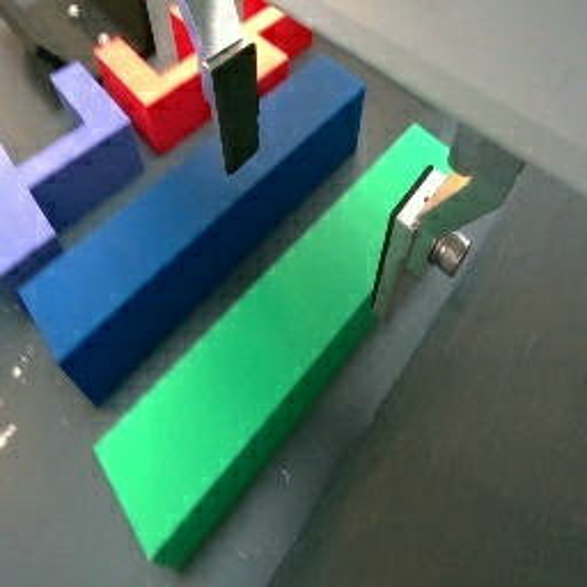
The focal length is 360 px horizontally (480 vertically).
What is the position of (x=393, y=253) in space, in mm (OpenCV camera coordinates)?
(34, -10, 116)

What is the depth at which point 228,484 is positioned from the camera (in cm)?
13.4

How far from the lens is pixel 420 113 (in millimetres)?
266

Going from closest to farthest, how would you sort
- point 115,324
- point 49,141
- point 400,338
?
point 115,324
point 400,338
point 49,141

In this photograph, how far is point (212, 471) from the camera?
123 millimetres

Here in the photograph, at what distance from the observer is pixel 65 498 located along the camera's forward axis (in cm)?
15.2

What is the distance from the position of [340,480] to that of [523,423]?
2.65 inches

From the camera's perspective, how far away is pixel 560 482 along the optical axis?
3.74 inches

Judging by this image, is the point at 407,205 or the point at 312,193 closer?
the point at 407,205

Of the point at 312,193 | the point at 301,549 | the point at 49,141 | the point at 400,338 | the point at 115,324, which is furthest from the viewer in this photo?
the point at 49,141

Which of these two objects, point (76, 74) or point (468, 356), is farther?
point (76, 74)

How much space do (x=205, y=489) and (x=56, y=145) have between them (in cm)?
17.5

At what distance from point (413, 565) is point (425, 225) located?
74mm

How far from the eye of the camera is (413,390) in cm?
15.3

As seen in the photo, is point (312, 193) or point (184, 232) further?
point (312, 193)

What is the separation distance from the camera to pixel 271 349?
5.62 inches

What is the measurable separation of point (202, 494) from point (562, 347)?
0.129 m

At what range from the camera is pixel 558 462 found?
99mm

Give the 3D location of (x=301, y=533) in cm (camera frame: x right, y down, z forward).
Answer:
(0.6, 7.0, 13.7)

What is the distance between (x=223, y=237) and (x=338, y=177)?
0.300 feet

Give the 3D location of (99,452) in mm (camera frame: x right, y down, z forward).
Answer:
(-66, 42, 125)

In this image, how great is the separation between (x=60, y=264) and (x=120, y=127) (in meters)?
0.083

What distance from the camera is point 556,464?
0.323 feet
